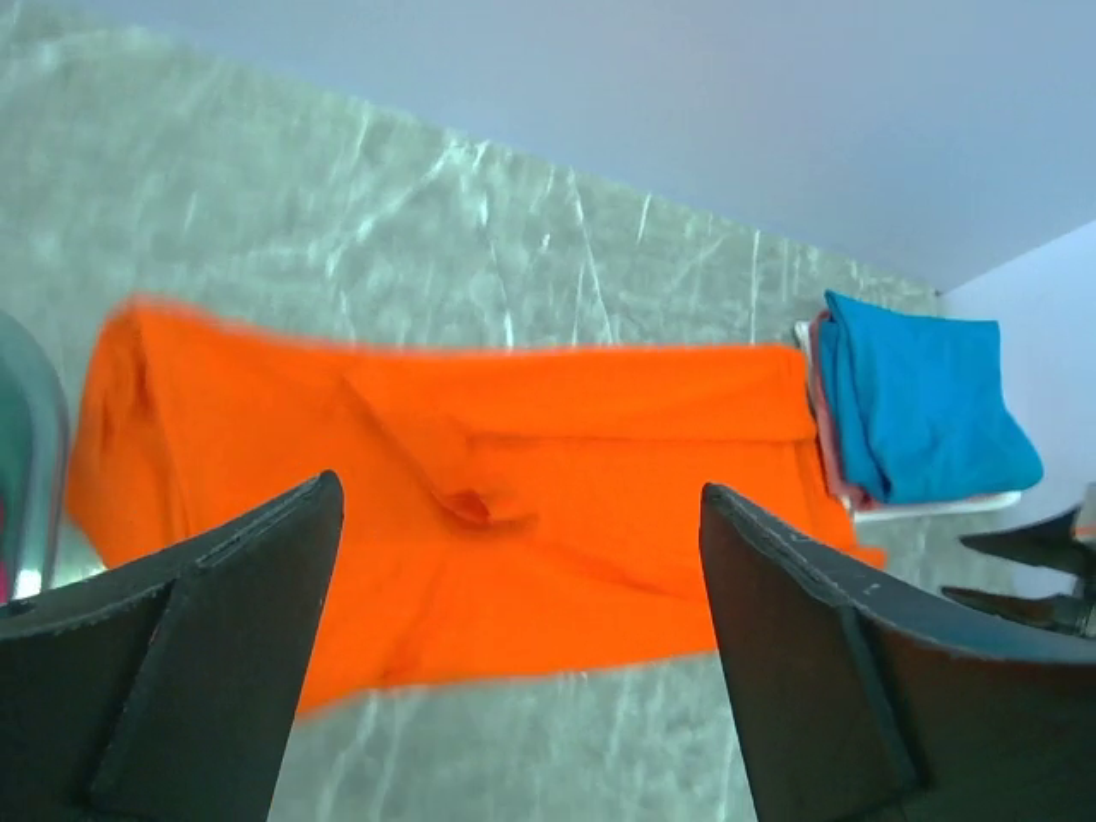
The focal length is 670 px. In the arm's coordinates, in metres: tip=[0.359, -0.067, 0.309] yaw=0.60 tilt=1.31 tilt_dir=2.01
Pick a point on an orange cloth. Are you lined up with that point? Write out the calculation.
Orange cloth: pixel (523, 487)
Spot straight below the gripper: (284, 611)
Error right in the image ≈ 0.154 m
Error up in the image ≈ 0.097 m
Image right, in the arm's axes = (cos(yaw), sin(yaw)) = (cos(0.60), sin(0.60)) = (0.825, 0.565)
Image up, in the arm's axes = (-sin(yaw), cos(yaw)) = (-0.565, 0.825)
Move = error right × image right + error up × image up = 0.154 × (0.825, 0.565) + 0.097 × (-0.565, 0.825) = (0.072, 0.167) m
Target = tip + move = (0.359, -0.067) + (0.072, 0.167) = (0.431, 0.100) m
Length of the move = √(0.072² + 0.167²) = 0.182 m
Lined up (within 0.02 m)? 0.182 ≥ 0.02, so no
